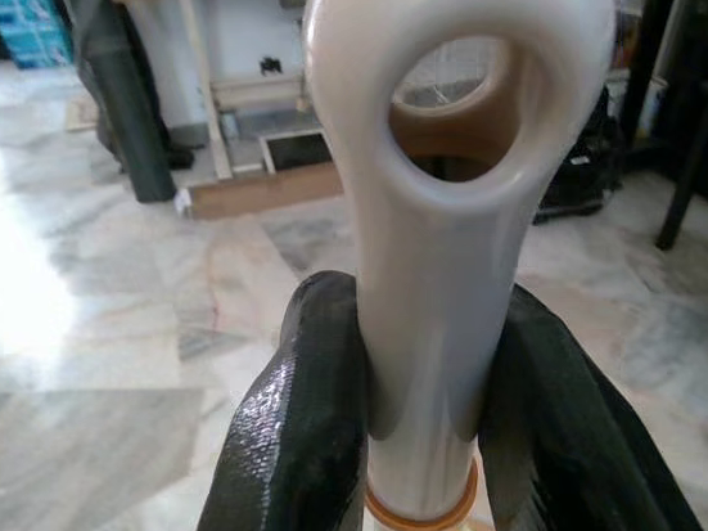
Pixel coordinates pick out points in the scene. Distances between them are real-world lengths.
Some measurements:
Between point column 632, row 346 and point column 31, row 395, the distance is 127.0 cm.
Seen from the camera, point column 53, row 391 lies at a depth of 109.8 cm.
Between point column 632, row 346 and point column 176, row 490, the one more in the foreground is point column 176, row 490.
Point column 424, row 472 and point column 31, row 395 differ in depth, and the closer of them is point column 424, row 472.
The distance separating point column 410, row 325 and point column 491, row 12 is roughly 4.4 cm.
